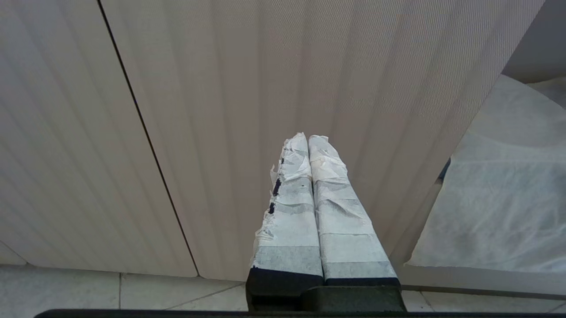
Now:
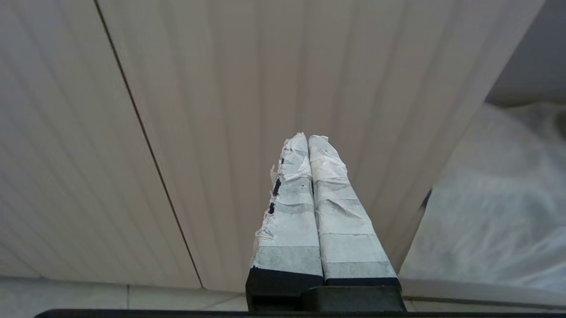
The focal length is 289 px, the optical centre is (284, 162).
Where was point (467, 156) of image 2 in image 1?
[487, 126]
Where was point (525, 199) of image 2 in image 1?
[554, 171]
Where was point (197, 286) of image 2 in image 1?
[193, 275]
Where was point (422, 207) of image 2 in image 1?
[438, 181]
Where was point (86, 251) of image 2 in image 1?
[73, 233]
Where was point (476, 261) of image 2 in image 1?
[495, 245]
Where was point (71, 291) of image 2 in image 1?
[61, 280]
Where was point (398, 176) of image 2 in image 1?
[415, 140]
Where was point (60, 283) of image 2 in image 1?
[49, 271]
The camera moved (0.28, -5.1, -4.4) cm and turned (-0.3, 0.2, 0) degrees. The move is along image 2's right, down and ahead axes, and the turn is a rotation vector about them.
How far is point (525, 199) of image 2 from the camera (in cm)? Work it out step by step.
In image 1: (554, 171)
Lens distortion: small
Corrected for the turn = (554, 171) rotated by (0.3, -0.2, 0) degrees = (552, 169)
Shift in y = 169 − 199 = -30 px
Pixels from centre = 169 − 162 = 7 px
Depth = (focal length × move down − pixels from centre × move ahead) / shift = (289 × (-5.1) − 7 × (-4.4)) / (-30) = (-1473.9 − (-30.8)) / (-30) = -1443.1 / (-30) = 48.1 cm
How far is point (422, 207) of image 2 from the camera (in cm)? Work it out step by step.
In image 1: (438, 181)
Lens distortion: small
Corrected for the turn = (438, 181) rotated by (0.3, -0.2, 0) degrees = (437, 179)
Shift in y = 179 − 207 = -28 px
Pixels from centre = 179 − 162 = 17 px
Depth = (focal length × move down − pixels from centre × move ahead) / shift = (289 × (-5.1) − 17 × (-4.4)) / (-28) = (-1473.9 − (-74.8)) / (-28) = -1399.1 / (-28) = 50.0 cm
